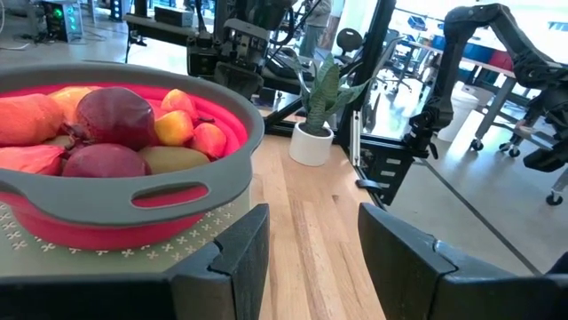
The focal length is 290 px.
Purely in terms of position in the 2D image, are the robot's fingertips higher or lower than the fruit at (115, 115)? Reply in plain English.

In the 2D image, the robot's fingertips appear lower than the fruit at (115, 115).

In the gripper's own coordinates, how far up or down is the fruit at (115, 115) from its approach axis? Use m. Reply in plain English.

Offset is 0.021 m up.

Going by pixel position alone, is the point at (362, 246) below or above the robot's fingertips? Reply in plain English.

The point at (362, 246) appears below the robot's fingertips in the image.

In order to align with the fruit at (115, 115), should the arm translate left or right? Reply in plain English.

Easy: left.

